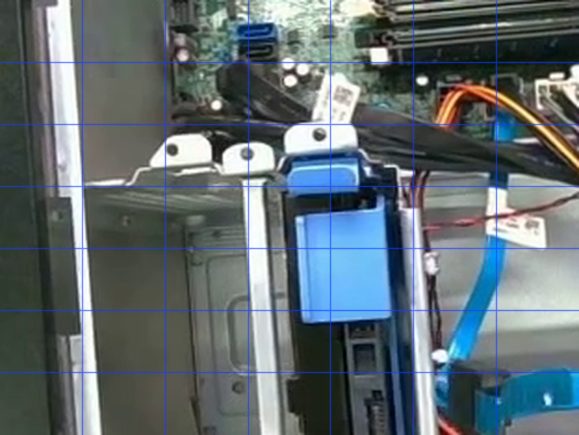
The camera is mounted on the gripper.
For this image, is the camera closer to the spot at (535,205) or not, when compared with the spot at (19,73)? Nope.
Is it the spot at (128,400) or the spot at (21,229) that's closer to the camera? spot at (21,229)
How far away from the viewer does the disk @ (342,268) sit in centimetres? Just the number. 18
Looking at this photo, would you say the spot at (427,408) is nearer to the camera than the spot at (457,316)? Yep.
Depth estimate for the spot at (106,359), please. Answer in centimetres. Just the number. 23
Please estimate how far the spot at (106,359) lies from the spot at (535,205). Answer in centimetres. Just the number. 16
